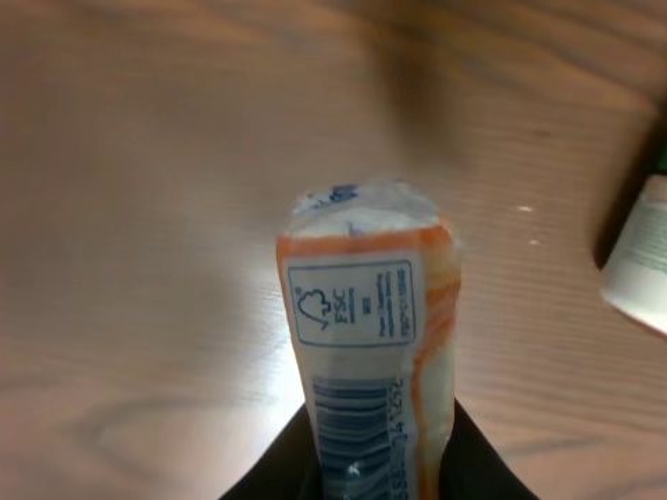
am i right that pixel (480, 22) is further from camera than pixel (582, 343) Answer: no
Tell me how far it is between pixel (480, 22) and pixel (582, 343). Use a full sentence. Answer: The 3D distance between pixel (480, 22) and pixel (582, 343) comes to 7.0 inches.
Distance, pixel (621, 211) to pixel (28, 53)? Use a full sentence. Answer: A straight line from pixel (621, 211) to pixel (28, 53) would be 11.5 inches long.
I'd like to know the distance between pixel (659, 325) and pixel (509, 53). Use a full sentence. Answer: The segment joining pixel (659, 325) and pixel (509, 53) has a length of 5.3 inches.
